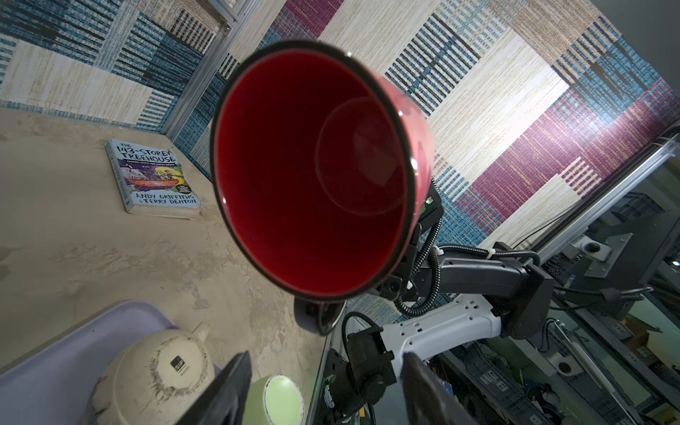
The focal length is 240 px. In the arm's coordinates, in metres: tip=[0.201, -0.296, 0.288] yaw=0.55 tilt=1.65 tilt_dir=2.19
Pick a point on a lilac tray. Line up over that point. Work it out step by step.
Lilac tray: at (46, 387)
Spot straight below the gripper: (324, 342)
Gap right in the picture ≈ -0.109 m
Gap up in the picture ≈ 0.086 m (measured parallel to the ground, though from here the point appears below the landing spot)
Picture right, in the arm's axes = (cos(yaw), sin(yaw)) = (cos(0.55), sin(0.55)) = (0.853, 0.523)
Picture up, in the arm's axes = (-sin(yaw), cos(yaw)) = (-0.523, 0.853)
Move = gap right × picture right + gap up × picture up = -0.109 × (0.853, 0.523) + 0.086 × (-0.523, 0.853) = (-0.138, 0.016) m
Goal = tip + move = (0.201, -0.296) + (-0.138, 0.016) = (0.063, -0.280) m
Distance to move = √((-0.138)² + 0.016²) = 0.139 m
Lined up before the move (within 0.02 m)? 0.139 ≥ 0.02, so no
